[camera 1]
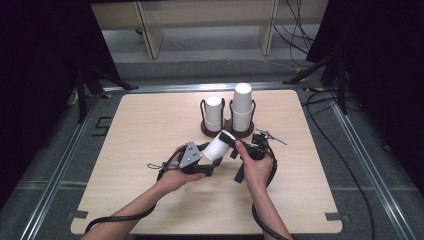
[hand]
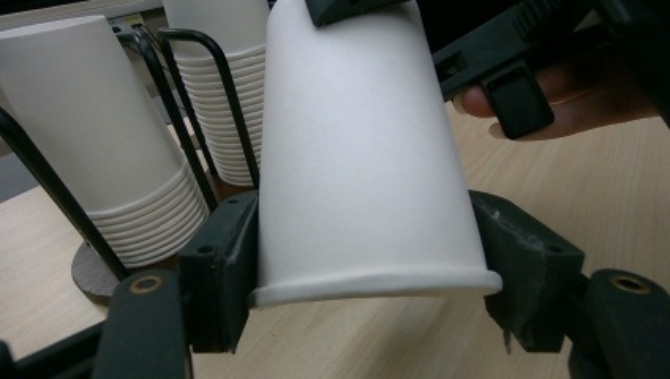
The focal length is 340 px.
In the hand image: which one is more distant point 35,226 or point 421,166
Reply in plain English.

It would be point 35,226.

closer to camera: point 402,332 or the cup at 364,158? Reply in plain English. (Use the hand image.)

The cup at 364,158 is closest.

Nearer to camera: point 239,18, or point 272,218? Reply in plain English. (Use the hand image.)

Pretty sure it's point 272,218.

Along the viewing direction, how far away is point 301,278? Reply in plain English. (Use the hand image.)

Looks like 6.7 cm.

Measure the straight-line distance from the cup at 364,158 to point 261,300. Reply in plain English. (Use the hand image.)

Best guess: 3.5 cm.

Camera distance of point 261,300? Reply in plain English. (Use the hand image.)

It's about 6.9 cm away.

